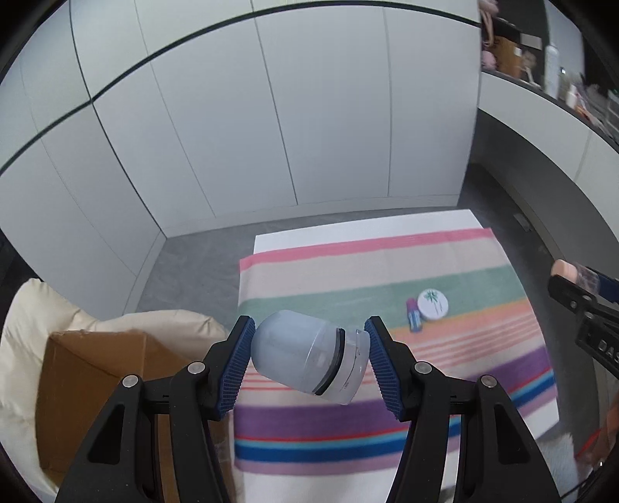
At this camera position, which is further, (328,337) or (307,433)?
(307,433)

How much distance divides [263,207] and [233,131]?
439 mm

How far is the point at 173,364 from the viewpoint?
23.6cm

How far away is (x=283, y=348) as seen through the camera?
0.336ft

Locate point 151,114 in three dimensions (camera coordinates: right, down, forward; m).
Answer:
(-0.712, -0.663, 0.753)

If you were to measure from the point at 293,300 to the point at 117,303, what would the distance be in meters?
1.05

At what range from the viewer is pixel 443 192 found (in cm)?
109.4

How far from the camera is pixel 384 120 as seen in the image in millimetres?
836

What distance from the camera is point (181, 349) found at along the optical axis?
350 millimetres

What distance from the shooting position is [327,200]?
1176 mm

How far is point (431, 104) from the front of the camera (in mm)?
746

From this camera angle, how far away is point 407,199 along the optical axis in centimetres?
115.3

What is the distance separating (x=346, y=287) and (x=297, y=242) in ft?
0.50

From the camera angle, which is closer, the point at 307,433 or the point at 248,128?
the point at 307,433

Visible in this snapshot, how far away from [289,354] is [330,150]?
1.01 m

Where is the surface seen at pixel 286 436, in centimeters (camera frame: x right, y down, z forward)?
(-3.1, 24.7, 26.9)

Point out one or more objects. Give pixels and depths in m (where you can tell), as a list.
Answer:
- frosted jar (306, 354): 0.098 m
- cardboard box (97, 372)
- small tube (414, 315): 0.354 m

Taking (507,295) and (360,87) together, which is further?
(360,87)
